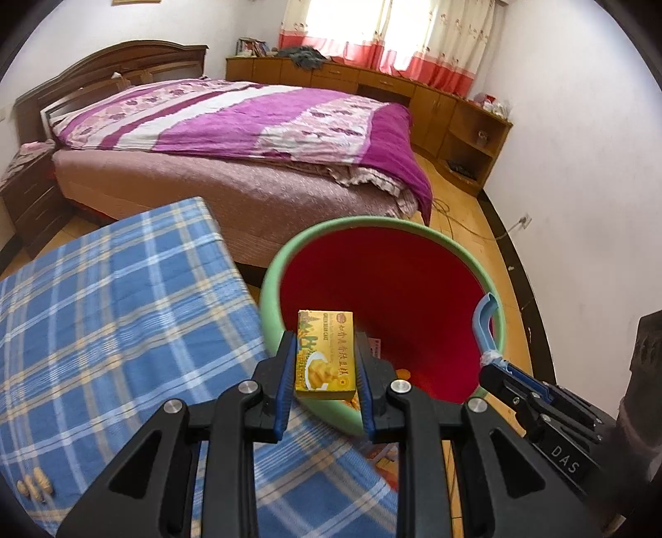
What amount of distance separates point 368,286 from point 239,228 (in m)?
0.45

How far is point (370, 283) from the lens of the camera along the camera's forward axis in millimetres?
368

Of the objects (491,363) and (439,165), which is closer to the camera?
(491,363)

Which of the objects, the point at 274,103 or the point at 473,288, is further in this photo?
the point at 274,103

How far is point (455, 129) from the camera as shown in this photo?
1.94 meters

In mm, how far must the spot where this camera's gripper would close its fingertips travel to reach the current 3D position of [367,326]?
317

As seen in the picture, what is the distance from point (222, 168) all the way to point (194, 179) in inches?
3.54

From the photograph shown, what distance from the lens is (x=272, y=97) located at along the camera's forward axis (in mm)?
1223

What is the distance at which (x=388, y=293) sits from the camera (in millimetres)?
375

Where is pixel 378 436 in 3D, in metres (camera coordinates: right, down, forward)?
(0.015, 0.048, 0.063)

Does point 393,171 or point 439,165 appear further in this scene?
point 439,165

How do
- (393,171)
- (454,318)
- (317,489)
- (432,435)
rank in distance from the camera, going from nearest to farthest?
(432,435), (317,489), (454,318), (393,171)

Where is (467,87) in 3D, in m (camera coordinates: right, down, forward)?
(1.635, -2.182, 2.050)

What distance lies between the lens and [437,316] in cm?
33.1

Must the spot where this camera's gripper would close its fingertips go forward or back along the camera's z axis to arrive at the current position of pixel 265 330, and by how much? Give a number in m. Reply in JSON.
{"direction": "forward", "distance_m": 0.054}

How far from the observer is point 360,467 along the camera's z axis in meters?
0.14

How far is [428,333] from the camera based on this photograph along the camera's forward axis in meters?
0.36

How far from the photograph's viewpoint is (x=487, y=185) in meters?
1.82

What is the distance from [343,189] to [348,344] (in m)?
0.54

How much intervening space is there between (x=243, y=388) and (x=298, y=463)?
11.8 cm

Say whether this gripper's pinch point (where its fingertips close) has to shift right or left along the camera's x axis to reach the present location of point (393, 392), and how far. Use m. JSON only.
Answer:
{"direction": "right", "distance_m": 0.021}

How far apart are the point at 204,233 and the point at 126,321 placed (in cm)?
14.4

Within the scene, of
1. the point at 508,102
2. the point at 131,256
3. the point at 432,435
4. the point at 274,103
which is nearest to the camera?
the point at 432,435

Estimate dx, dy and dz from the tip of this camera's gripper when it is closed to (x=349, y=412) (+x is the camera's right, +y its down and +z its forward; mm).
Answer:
(15, 57, 20)

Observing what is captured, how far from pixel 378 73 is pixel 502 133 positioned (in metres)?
1.44

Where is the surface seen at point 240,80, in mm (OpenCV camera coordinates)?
(-1080, -2390, 2327)

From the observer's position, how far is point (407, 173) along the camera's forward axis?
567mm
